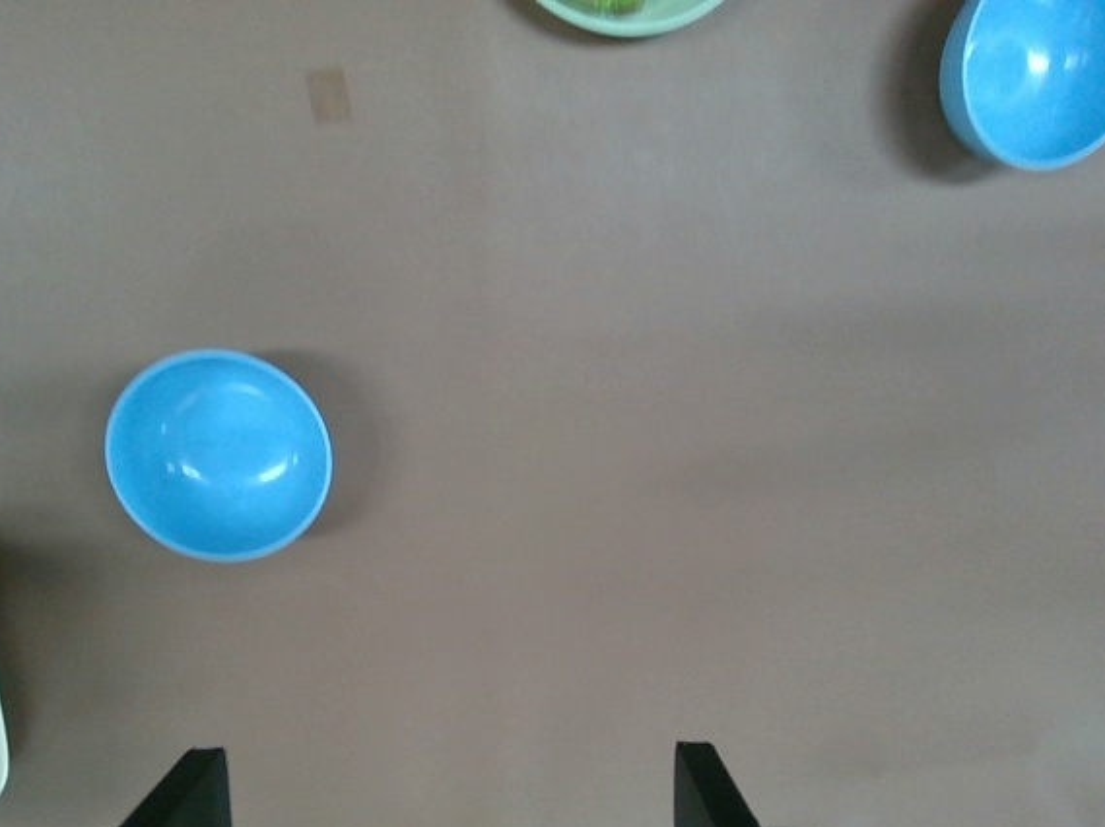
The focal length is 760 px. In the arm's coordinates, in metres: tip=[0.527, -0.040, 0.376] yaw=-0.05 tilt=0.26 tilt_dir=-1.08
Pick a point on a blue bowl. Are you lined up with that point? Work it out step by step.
Blue bowl: pixel (218, 455)
Spot straight below the gripper: (411, 395)
Error right in the image ≈ -0.133 m
Error up in the image ≈ -0.033 m
Image right, in the arm's axes = (cos(yaw), sin(yaw)) = (cos(-0.05), sin(-0.05)) = (0.999, -0.050)
Image up, in the arm's axes = (-sin(yaw), cos(yaw)) = (0.050, 0.999)
Move = error right × image right + error up × image up = -0.133 × (0.999, -0.050) + (-0.033) × (0.050, 0.999) = (-0.135, -0.026) m
Goal = tip + move = (0.527, -0.040) + (-0.135, -0.026) = (0.392, -0.066) m
Distance to move = √((-0.135)² + (-0.026)²) = 0.137 m
Lined up (within 0.02 m)? 0.137 ≥ 0.02, so no
